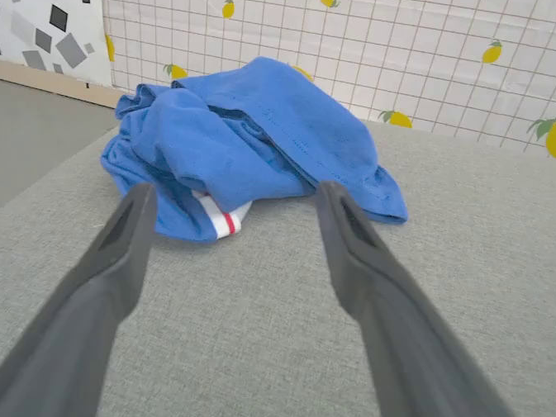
How much deeper does the surface at (8,85) sit in the image than the surface at (197,16)? Answer: 0.298 m
How much deeper does the surface at (263,207) sit in the image than the surface at (219,274)? Answer: 0.055 m
How much deeper does the surface at (509,197) sit in the image than the surface at (224,208)? Answer: 0.101 m
